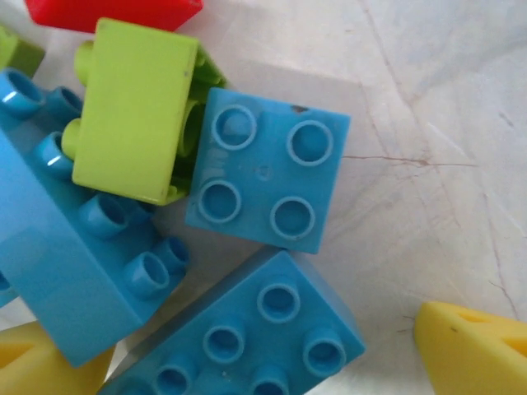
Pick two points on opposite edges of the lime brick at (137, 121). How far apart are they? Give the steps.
Actual size: about 3.1 cm
Edge pixels: (119, 194), (160, 30)
Apparent size = sqrt((160 - 119)^2 + (194 - 30)^2) = 169 px
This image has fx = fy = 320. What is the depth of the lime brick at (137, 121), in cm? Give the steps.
Depth = focal length * actual size / apparent size = 320 * 3.1 / 169 = 5.9 cm
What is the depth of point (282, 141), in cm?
7.0
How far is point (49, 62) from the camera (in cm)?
9.1
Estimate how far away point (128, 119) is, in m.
0.060
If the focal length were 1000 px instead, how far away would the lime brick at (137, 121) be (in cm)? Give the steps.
Depth = focal length * actual size / apparent size = 1000 * 3.1 / 169 = 18.3 cm
